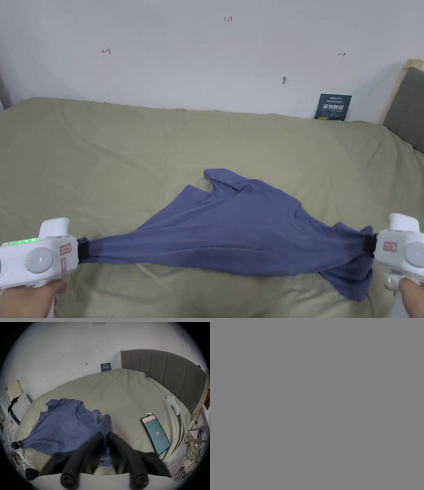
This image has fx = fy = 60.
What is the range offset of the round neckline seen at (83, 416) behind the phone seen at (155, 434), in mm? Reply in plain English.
The depth of the round neckline seen at (83, 416) exceeds that of the phone seen at (155, 434) by 104mm.
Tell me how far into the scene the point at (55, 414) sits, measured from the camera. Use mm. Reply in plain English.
Looking through the camera, the point at (55, 414) is about 293mm away.
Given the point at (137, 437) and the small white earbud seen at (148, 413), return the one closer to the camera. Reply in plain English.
Checking the point at (137, 437) against the small white earbud seen at (148, 413), the one with less depth is the point at (137, 437).
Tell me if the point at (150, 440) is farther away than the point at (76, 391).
no
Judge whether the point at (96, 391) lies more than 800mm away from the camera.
no
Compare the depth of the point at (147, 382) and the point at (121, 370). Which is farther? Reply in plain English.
Of the point at (147, 382) and the point at (121, 370), the one with the larger depth is the point at (121, 370).
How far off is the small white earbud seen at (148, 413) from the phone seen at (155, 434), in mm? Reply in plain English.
Taking depth into account, the phone seen at (155, 434) and the small white earbud seen at (148, 413) are 100mm apart.
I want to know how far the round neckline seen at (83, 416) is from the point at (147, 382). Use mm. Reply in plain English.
From the round neckline seen at (83, 416) to the point at (147, 382) it is 515mm.
